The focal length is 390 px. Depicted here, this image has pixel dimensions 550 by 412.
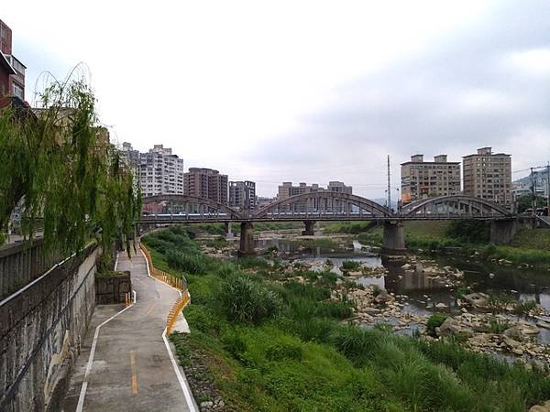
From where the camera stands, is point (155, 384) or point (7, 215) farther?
point (155, 384)

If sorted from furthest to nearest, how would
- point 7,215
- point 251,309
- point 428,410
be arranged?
point 251,309 → point 428,410 → point 7,215

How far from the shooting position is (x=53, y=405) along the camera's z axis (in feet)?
26.0

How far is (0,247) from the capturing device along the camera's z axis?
239 inches

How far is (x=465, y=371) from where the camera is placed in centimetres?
1305

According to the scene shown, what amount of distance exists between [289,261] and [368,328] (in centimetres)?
2899

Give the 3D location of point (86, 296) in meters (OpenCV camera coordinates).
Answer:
(-6.90, 3.31, 14.39)

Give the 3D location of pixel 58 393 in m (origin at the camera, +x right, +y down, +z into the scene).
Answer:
(-4.57, 3.95, 8.28)

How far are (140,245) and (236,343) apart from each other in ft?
101

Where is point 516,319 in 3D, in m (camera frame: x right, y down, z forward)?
(13.59, 6.42, 22.11)

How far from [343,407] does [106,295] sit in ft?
41.8

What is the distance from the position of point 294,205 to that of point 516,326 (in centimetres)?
5185

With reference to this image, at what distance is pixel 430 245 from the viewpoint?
193ft

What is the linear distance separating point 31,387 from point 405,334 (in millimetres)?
16189

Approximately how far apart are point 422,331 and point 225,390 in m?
13.5

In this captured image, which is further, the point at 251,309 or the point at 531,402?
the point at 251,309

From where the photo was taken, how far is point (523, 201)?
71375 mm

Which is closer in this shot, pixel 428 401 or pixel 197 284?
pixel 428 401

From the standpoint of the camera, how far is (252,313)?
52.4 ft

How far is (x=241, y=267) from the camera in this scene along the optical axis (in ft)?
126

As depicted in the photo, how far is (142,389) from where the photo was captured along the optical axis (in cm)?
912

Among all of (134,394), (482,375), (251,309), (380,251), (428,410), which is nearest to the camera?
(134,394)

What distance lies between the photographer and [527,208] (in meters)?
67.5
